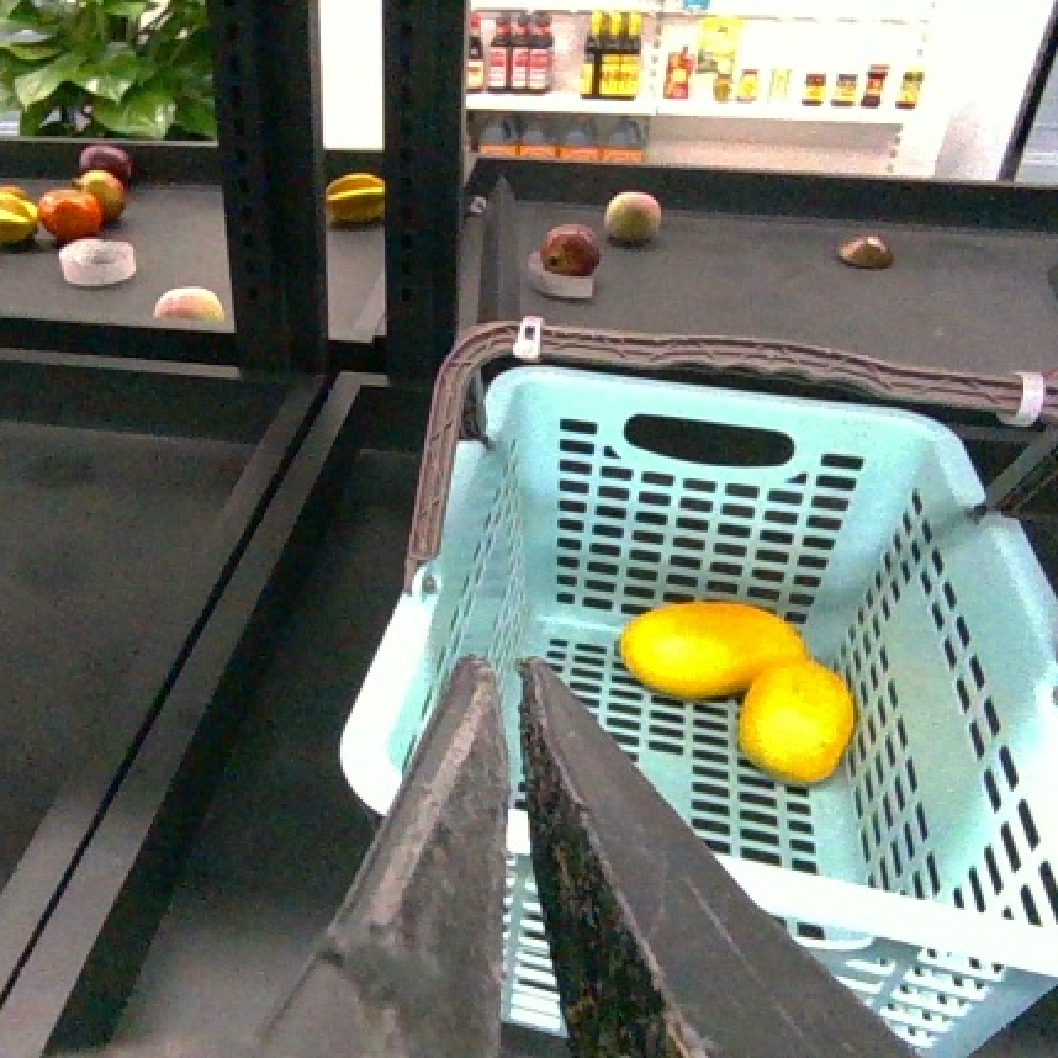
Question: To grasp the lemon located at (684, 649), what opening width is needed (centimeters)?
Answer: Just about 6.4 cm.

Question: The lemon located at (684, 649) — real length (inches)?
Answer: Probably 4.5 in.

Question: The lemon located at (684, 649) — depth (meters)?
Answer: Roughly 0.631 m from the viewpoint.

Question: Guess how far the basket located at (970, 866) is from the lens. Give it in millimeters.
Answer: Around 427 mm.

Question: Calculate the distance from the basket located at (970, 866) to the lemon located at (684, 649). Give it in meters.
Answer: Close to 0.223 m.

